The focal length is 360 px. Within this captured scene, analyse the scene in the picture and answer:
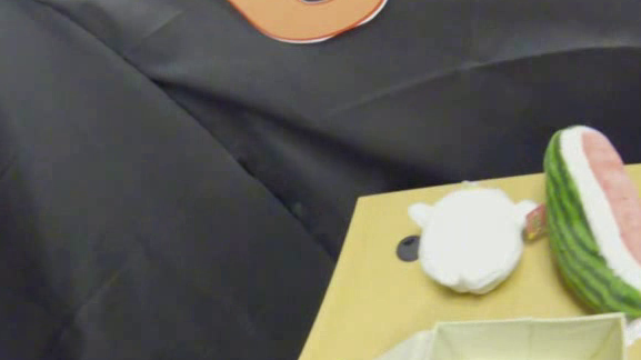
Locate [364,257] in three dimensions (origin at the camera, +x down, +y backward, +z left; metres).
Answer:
(0.167, -0.685, -0.091)

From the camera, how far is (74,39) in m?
0.662

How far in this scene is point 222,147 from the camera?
2.996ft

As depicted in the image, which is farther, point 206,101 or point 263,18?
point 206,101

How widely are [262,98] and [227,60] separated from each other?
12.8cm

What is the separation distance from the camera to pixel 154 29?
709 mm

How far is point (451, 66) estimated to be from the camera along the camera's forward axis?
2.048ft

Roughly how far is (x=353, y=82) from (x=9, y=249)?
85.3 centimetres

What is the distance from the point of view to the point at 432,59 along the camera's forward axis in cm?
62.9

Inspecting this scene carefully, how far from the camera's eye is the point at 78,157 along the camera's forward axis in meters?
0.675

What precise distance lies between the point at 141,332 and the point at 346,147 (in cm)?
72.0

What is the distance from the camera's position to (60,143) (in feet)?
2.134

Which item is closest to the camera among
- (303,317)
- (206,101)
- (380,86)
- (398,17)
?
(398,17)

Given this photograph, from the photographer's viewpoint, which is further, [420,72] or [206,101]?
[206,101]

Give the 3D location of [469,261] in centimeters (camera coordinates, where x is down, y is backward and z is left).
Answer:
(10.9, -43.5, -20.3)

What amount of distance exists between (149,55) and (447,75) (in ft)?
2.182

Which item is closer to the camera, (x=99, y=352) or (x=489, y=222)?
(x=489, y=222)

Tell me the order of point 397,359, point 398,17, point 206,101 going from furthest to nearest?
point 206,101
point 398,17
point 397,359

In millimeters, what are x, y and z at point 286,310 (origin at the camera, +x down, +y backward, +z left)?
(429, -970, 89)

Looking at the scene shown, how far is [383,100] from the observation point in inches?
28.53

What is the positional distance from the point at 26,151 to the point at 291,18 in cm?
65.7

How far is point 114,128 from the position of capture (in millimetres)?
730

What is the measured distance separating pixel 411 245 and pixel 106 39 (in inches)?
35.27
